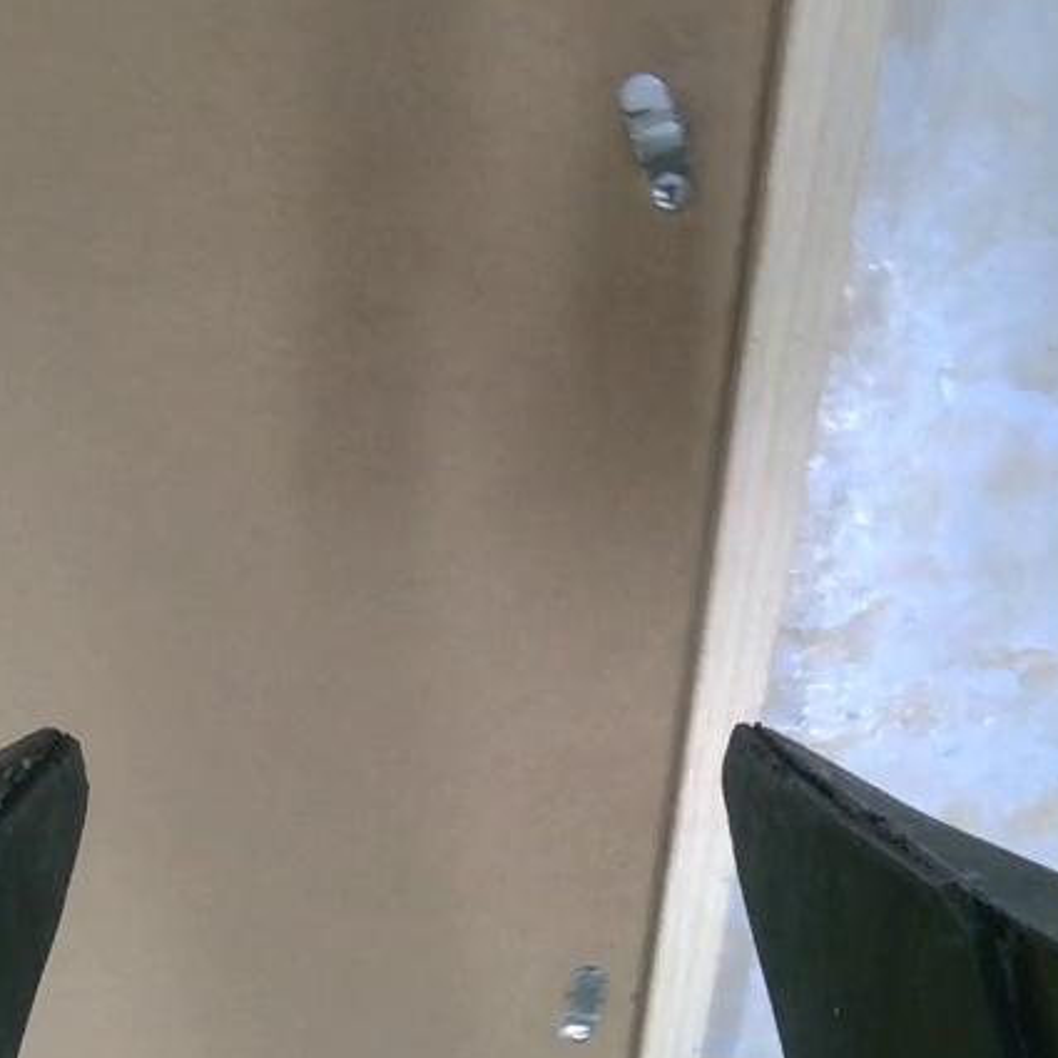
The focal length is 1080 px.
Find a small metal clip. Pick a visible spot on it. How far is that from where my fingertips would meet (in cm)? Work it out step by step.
Where the fingertips would meet: at (402, 746), depth ≈ 14.9 cm
Small metal clip: at (646, 98), depth ≈ 19.3 cm
Forward = object depth - fingertip depth = 19.3 - 14.9 = 4.4 cm
Right of the fingertips ≈ 4.3 cm
Down from the fingertips ≈ -11.1 cm
Distance = √(forward² + right² + down²) = √(4.4² + 4.3² + (-11.1)²) = 12.7 cm
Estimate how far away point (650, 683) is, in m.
0.242
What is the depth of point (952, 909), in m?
0.086
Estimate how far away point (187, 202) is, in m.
0.214
